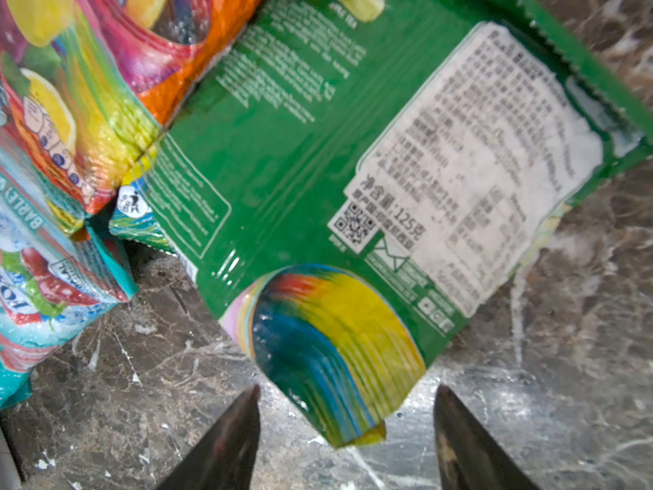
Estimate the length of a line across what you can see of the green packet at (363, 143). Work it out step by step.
Physical size: about 10.8 cm
Edges: (250, 24), (498, 287)
Size in pixels = sqrt((498 - 250)^2 + (287 - 24)^2) = 361 px
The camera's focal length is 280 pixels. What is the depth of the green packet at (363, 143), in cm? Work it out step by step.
Distance = focal length * physical size / size in pixels = 280 * 10.8 / 361 = 8.4 cm
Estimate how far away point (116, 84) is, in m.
0.087
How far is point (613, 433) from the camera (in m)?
0.103
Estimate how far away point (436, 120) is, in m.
0.077
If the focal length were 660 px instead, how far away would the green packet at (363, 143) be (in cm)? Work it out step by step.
Distance = focal length * physical size / size in pixels = 660 * 10.8 / 361 = 19.7 cm
